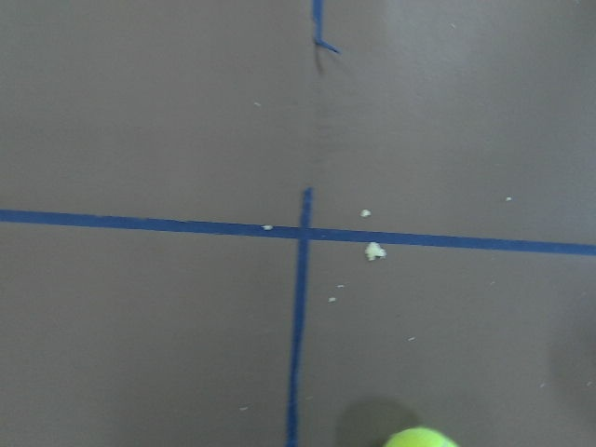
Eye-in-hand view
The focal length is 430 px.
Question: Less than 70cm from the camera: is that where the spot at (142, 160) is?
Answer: yes

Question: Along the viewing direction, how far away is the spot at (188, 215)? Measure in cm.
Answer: 35.6cm

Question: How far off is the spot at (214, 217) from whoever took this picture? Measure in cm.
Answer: 35.8cm

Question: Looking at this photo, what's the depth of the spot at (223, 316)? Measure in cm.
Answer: 34.8cm

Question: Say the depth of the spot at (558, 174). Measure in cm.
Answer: 40.4cm

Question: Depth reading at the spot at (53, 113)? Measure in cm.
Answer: 35.4cm

